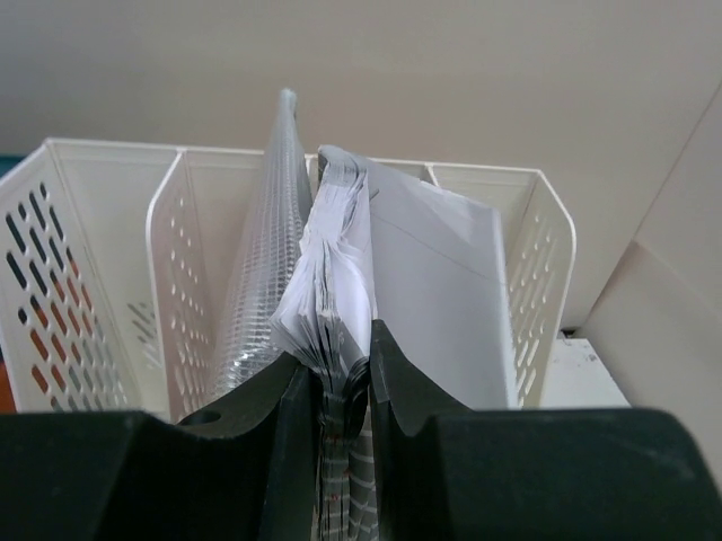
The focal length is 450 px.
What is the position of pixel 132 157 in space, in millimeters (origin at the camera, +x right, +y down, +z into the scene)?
(-145, -74, 278)

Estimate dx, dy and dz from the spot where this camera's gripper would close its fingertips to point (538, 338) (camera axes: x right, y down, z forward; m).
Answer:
(0.121, 0.024, 0.144)

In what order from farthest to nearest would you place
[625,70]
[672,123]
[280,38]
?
[672,123] > [625,70] > [280,38]

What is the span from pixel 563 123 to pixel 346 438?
399 millimetres

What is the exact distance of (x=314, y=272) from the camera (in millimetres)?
122

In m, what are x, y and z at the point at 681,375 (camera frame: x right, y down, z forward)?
(0.319, 0.102, 0.441)

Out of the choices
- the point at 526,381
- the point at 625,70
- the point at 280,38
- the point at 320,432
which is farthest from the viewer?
the point at 625,70

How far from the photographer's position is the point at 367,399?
4.51 inches

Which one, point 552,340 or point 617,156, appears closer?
point 552,340

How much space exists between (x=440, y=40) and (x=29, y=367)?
1.210ft

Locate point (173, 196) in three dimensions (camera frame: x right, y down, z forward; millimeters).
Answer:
(-111, -45, 258)

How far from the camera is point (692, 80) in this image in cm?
39.7

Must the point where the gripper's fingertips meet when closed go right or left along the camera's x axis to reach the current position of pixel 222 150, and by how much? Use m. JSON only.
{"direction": "left", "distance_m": 0.084}

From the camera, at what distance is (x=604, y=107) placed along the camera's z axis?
0.406 meters

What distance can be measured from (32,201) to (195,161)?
0.094 m

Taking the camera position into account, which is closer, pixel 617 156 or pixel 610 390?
pixel 617 156

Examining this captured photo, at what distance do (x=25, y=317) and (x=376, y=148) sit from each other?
29.7 cm

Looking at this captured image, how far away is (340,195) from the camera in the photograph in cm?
16.2

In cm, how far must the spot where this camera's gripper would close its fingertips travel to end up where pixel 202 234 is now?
19.8

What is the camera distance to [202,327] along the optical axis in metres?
0.326

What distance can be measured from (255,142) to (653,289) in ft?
1.451

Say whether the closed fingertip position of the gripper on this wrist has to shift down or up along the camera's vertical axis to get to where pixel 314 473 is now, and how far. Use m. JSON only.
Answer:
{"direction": "down", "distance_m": 0.026}

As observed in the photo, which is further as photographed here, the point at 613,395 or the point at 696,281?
the point at 613,395

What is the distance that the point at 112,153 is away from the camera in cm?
27.6

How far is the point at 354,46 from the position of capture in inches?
14.03

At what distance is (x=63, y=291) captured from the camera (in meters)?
0.287

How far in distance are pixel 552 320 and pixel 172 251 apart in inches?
9.14
